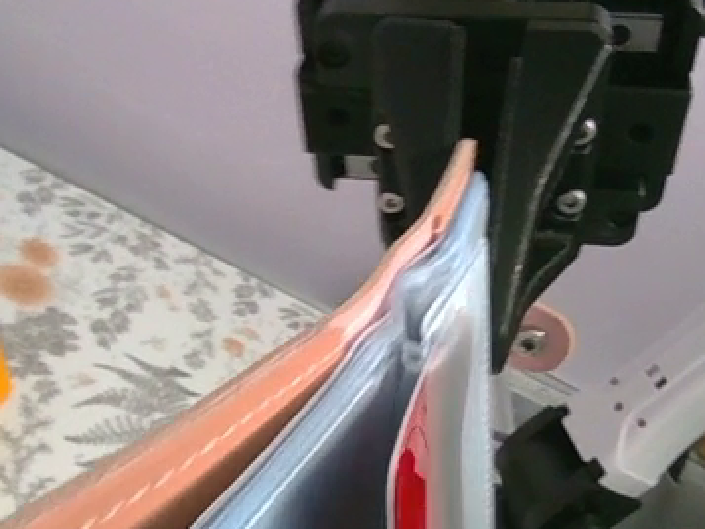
point column 34, row 227 behind point column 646, row 74 (depth) (inches): 17.8
larger camera distance point column 70, row 257 or point column 540, row 79: point column 70, row 257
point column 397, row 320 range from camera (inches): 4.6
Distance (point column 216, row 366, point column 34, row 227) (inches): 6.9
lens-to-point column 417, row 368 distance (inches): 4.6
point column 216, row 366 depth value (inches): 25.9
direct distance point column 397, row 320–point column 646, row 74 (inches): 5.3
